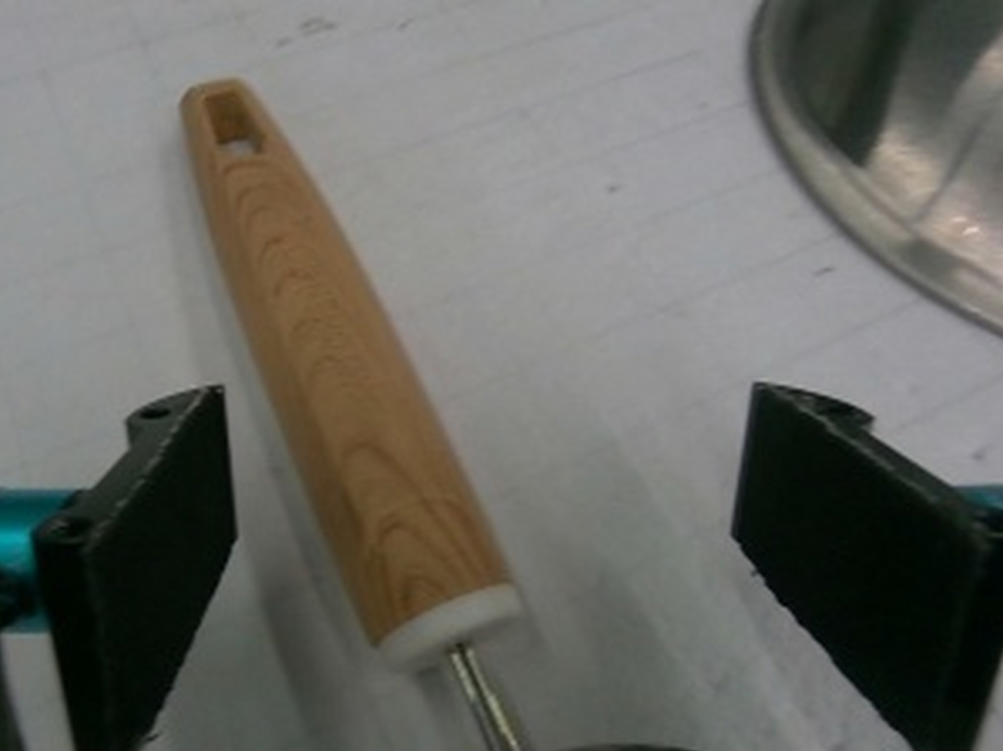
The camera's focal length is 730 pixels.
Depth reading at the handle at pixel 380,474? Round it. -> 0.10 metres.
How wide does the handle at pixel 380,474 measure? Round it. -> 0.02 metres.
